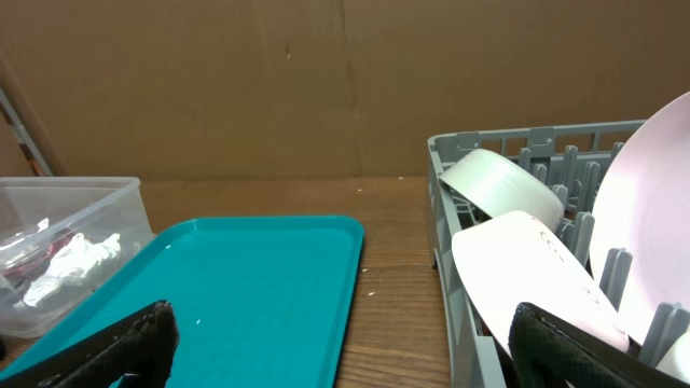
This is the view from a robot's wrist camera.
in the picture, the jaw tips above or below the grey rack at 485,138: below
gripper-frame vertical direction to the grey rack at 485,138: down
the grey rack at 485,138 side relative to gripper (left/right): right
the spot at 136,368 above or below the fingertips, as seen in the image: below
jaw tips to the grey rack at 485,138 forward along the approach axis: 15.4 inches
